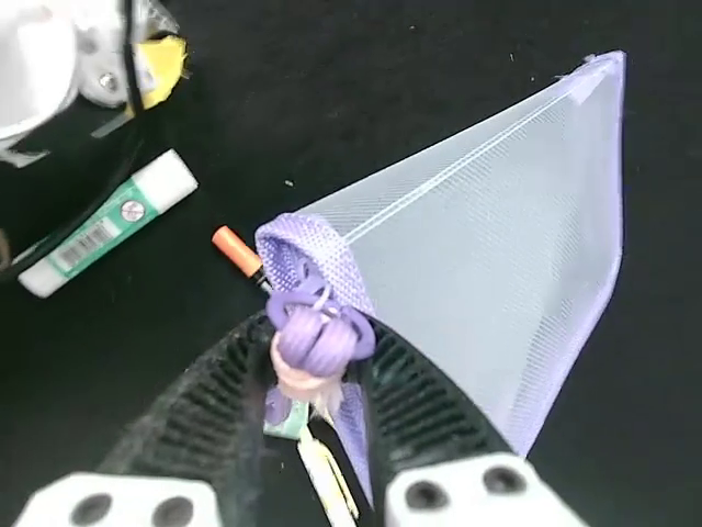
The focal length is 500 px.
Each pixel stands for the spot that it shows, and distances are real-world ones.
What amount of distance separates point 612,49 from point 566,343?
0.554 ft

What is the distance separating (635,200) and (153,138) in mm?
267

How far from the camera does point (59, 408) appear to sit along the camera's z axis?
226mm

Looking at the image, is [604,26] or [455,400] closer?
[455,400]

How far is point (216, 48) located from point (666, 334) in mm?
298

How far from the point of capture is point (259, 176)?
0.242m

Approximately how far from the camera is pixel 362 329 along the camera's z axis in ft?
0.373

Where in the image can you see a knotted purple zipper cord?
(316, 329)

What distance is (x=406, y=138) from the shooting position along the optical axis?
26.0 centimetres

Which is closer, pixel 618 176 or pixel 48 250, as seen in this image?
pixel 48 250

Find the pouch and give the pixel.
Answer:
(494, 253)

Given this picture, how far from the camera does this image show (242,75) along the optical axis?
0.237 m

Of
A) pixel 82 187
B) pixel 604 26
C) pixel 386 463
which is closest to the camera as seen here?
pixel 386 463

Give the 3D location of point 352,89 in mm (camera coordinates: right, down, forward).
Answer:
(4, -85, 251)

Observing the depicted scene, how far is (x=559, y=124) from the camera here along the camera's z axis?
0.252 meters

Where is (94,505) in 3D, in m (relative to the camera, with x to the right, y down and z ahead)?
(-0.037, 0.037, 0.074)

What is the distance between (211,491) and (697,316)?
328mm

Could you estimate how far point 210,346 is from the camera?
240 millimetres

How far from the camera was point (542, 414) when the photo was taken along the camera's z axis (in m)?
0.257
